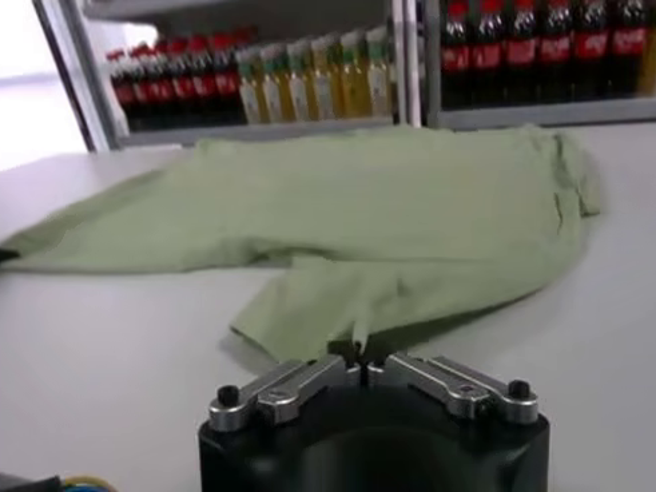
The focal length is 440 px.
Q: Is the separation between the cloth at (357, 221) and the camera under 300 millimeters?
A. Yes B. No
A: B
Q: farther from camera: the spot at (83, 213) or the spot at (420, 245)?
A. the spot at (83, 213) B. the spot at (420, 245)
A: A
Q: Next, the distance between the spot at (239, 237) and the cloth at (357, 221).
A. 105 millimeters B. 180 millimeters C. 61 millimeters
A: A
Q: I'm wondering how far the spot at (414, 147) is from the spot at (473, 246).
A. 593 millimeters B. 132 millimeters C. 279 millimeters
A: C
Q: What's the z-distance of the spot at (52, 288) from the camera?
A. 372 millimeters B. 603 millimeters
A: A
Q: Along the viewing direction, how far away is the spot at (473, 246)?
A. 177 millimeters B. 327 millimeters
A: B
